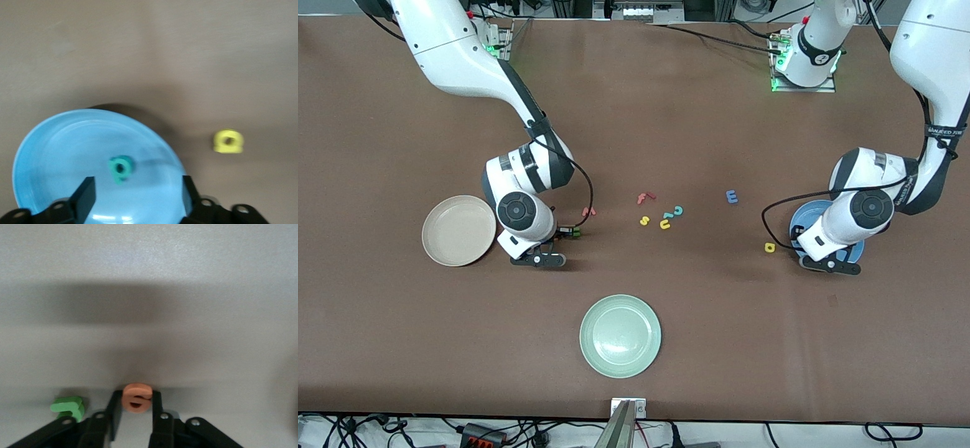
> How far away from the fingertips is the blue plate at (70, 149)? Use centimeters. Format: JSON
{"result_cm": 9.4}
